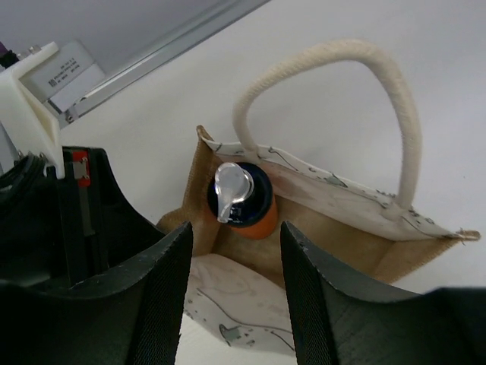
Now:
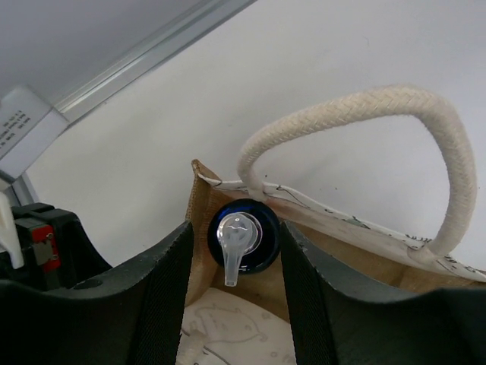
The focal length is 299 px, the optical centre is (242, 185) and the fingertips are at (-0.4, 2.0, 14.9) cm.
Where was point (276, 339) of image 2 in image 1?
[263, 295]
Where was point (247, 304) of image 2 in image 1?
[241, 267]
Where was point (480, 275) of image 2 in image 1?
[439, 227]
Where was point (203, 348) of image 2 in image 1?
[197, 290]
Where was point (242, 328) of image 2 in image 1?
[235, 284]
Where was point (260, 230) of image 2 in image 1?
[252, 183]
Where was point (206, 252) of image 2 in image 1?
[207, 209]
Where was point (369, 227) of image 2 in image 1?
[346, 185]
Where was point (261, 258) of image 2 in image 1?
[253, 210]
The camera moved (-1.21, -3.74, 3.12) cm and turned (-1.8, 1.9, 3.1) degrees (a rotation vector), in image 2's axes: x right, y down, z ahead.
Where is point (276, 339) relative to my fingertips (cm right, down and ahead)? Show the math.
Match in image 1: (263, 295)
Lens distortion: small
With the camera's turn undone = (263, 295) rotated by (1.8, -1.9, -3.1) degrees = (258, 283)
Shift in y = 283 - 339 = -56 px
Pixels from centre = 283 - 185 = 98 px
Depth = (focal length * move down - pixels from centre * move ahead) / shift = (299 * (-3.74) - 98 * 3.12) / (-56) = (-1118.26 - 305.76) / (-56) = -1424.02 / (-56) = 25.4 cm
Right of the camera: about 2.9 cm
Down from the camera: about 13.2 cm
From the fingertips = (right, down, depth) - fingertips = (2.9, 13.2, 25.4) - (-0.4, 2.0, 14.9) = (3.3, 11.2, 10.5) cm
Between the fingers? no
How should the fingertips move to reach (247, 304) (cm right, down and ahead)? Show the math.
Match in image 1: (241, 267)
Lens distortion: small
With the camera's turn undone = (241, 267) rotated by (1.8, -1.9, -3.1) degrees = (235, 257)
Shift in y = 257 - 304 = -47 px
Pixels from centre = 257 - 185 = 72 px
Depth = (focal length * move down - pixels from centre * move ahead) / shift = (299 * (-3.74) - 72 * 3.12) / (-47) = (-1118.26 - 224.64) / (-47) = -1342.9 / (-47) = 28.6 cm
Right of the camera: about 0.4 cm
Down from the camera: about 11.5 cm
From the fingertips = (right, down, depth) - fingertips = (0.4, 11.5, 28.6) - (-0.4, 2.0, 14.9) = (0.8, 9.5, 13.7) cm
Between the fingers? no
